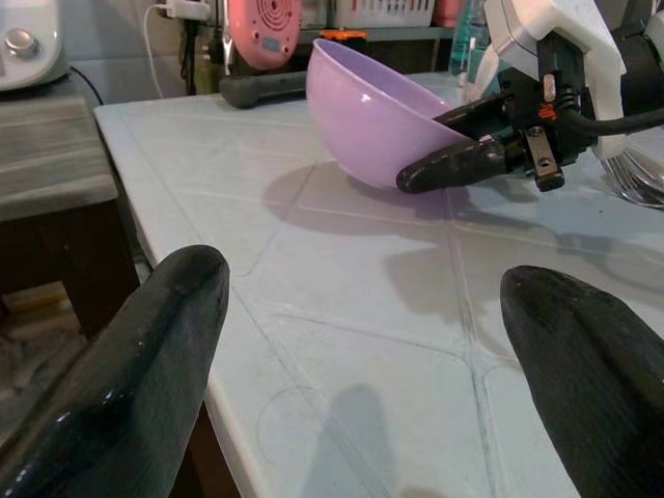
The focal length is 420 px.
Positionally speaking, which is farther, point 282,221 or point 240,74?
point 240,74

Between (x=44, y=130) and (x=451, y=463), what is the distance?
526 millimetres

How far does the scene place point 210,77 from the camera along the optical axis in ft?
2.309

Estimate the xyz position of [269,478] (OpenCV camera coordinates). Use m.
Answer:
(-0.021, 0.075, 0.136)

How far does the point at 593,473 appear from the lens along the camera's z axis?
6.7 cm

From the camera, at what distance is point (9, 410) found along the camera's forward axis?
696 mm

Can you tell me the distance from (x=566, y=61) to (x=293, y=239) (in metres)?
0.168

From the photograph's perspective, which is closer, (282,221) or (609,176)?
(282,221)

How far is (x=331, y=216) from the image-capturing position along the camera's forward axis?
0.941 ft

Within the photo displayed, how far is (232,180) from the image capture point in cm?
34.6

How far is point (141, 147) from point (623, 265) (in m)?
0.418

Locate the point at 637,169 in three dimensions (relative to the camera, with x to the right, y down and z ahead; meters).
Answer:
(0.244, -0.064, 0.337)

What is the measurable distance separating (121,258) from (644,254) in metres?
0.401

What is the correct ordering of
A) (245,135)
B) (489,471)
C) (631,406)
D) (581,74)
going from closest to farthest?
(631,406) < (489,471) < (581,74) < (245,135)

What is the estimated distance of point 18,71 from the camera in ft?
1.831

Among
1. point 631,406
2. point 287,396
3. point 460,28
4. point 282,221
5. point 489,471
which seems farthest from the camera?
point 460,28

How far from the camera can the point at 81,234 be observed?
1.149 feet

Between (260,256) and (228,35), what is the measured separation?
1.628 feet

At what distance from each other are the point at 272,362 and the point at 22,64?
2.049 ft

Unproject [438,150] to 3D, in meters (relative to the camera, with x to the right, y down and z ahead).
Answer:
(0.061, -0.058, 0.250)

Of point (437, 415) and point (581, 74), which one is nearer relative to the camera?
point (437, 415)

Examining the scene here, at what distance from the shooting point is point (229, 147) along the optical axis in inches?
16.50

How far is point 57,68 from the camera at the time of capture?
61.8cm
